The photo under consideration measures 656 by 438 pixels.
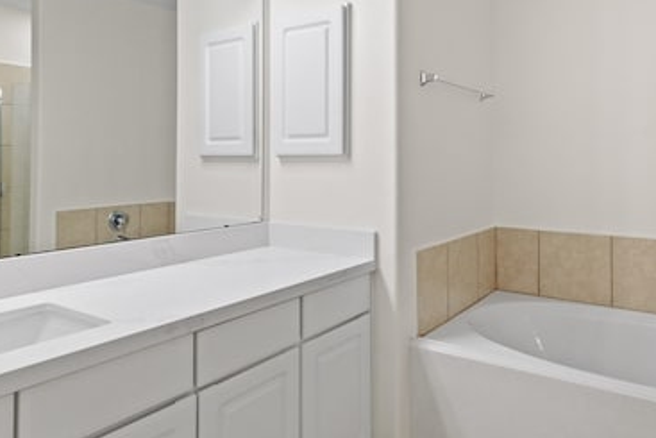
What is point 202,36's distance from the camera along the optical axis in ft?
6.55

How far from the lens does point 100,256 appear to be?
1.73 metres

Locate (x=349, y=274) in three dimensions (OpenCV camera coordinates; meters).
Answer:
(0.09, 0.19, 1.80)

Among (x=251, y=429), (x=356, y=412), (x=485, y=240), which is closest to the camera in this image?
(x=251, y=429)

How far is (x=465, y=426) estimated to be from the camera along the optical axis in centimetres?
186

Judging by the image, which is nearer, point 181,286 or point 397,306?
point 181,286

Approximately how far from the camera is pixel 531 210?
97.0 inches

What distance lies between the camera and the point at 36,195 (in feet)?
5.25

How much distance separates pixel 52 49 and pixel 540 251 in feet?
7.15

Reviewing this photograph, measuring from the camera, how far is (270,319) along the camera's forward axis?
5.04ft

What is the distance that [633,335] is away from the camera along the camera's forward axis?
6.90 ft

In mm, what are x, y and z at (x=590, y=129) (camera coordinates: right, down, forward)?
(1256, -424, 2238)

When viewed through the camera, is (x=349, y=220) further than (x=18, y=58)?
Yes

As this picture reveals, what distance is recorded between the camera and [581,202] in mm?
2308

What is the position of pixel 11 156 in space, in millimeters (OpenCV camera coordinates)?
(-885, -189, 1551)

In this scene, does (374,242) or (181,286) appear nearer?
(181,286)

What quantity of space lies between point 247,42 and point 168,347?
1323 millimetres

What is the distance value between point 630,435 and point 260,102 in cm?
179

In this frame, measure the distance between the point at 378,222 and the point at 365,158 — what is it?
25 cm

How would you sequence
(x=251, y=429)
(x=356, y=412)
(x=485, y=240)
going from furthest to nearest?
(x=485, y=240) > (x=356, y=412) > (x=251, y=429)

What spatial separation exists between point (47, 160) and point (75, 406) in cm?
81

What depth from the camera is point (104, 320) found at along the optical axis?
130 cm

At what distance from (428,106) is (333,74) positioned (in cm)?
40
